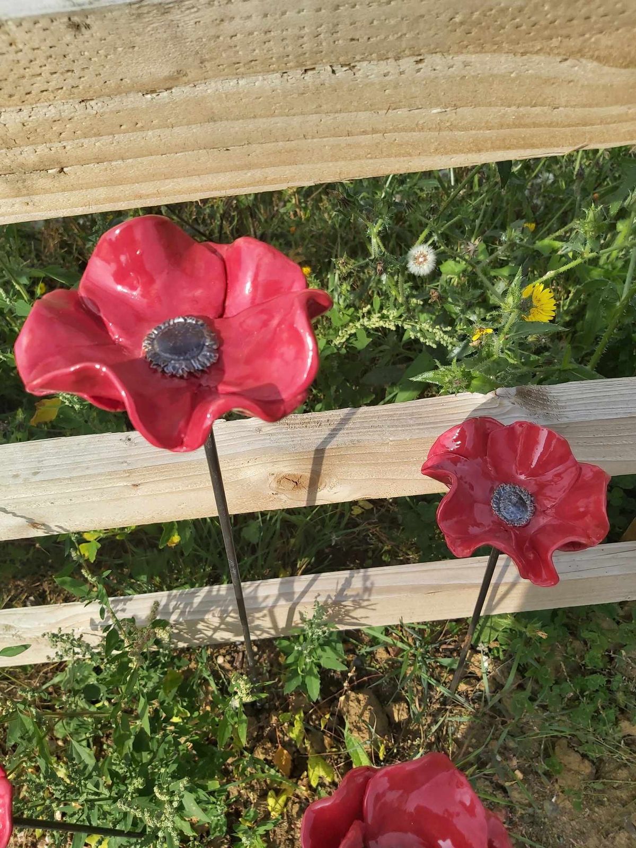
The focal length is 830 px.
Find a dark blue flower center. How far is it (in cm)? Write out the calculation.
Pixel: (180, 346)
Opposite edges: (142, 349), (218, 343)
Span in pixels = √((218 − 142)² + (349 − 343)²) = 76 px
Real span ≈ 2.8 cm
Distance = focal length × real span / span in pixels = 830 × 2.8 / 76 = 30.6 cm
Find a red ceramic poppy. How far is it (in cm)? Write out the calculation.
Pixel: (176, 333)
Opposite edges: (18, 337), (310, 330)
Span in pixels = √((310 − 18)² + (337 − 330)²) = 292 px
Real span ≈ 10.9 cm
Distance = focal length × real span / span in pixels = 830 × 10.9 / 292 = 31.0 cm
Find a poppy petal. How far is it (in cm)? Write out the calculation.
Pixel: (150, 278)
Opposite edges: (79, 288), (223, 268)
Span in pixels = √((223 − 79)² + (288 − 268)²) = 145 px
Real span ≈ 5.7 cm
Distance = focal length × real span / span in pixels = 830 × 5.7 / 145 = 32.6 cm
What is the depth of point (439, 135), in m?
0.361
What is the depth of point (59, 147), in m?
0.349
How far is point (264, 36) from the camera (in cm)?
31.2
